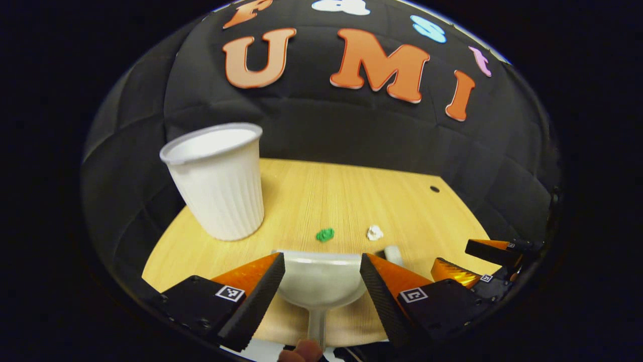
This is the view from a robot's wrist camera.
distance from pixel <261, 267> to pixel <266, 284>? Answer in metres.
0.021 m
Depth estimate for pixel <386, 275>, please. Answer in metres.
0.087 m
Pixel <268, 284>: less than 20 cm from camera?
yes
